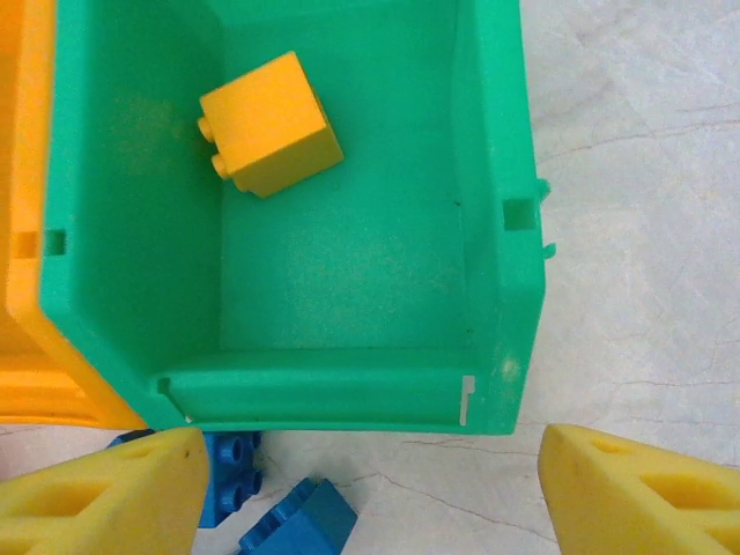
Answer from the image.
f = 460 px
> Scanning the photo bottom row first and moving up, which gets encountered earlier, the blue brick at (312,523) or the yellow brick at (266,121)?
the blue brick
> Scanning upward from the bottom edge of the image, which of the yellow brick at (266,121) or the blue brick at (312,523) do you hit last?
the yellow brick
